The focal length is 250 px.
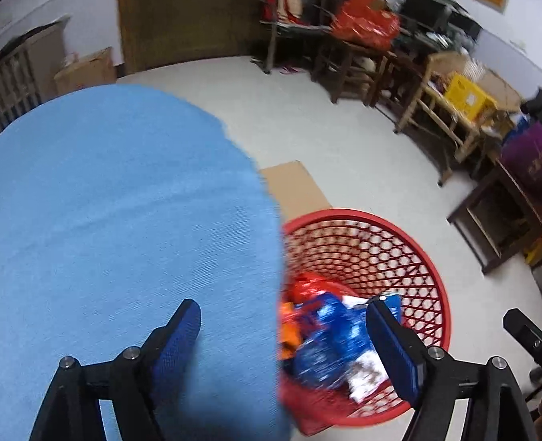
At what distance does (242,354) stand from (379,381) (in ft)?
0.607

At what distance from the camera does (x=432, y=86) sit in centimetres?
116.2

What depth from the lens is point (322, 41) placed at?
4.999 ft

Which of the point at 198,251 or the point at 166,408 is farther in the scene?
the point at 198,251

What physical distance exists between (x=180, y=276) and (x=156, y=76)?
7.399 ft

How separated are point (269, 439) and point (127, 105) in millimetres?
448

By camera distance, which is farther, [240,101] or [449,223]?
[240,101]

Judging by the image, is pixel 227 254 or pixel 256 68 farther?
pixel 256 68

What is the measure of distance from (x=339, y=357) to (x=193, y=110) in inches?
13.84

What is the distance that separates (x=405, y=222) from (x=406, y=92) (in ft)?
4.208

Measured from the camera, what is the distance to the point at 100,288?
0.158 metres

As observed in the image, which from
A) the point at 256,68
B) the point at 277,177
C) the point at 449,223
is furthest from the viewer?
the point at 256,68

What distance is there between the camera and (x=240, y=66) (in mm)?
1898

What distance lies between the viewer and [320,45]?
5.151ft

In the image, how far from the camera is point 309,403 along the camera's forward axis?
164mm

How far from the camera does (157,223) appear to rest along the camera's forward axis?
0.198 meters

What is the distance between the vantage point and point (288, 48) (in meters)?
2.053

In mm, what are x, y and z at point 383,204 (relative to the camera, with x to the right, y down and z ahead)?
(531, -81, 1078)

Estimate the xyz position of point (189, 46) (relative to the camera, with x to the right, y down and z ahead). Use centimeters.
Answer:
(-78.8, -167.8, 184.6)

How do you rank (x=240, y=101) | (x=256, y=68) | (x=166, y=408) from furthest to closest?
(x=256, y=68) > (x=240, y=101) > (x=166, y=408)

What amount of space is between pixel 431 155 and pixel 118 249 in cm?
183.1

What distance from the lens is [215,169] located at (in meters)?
0.241

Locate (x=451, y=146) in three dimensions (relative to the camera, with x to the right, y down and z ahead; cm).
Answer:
(118.6, -51.7, 126.1)
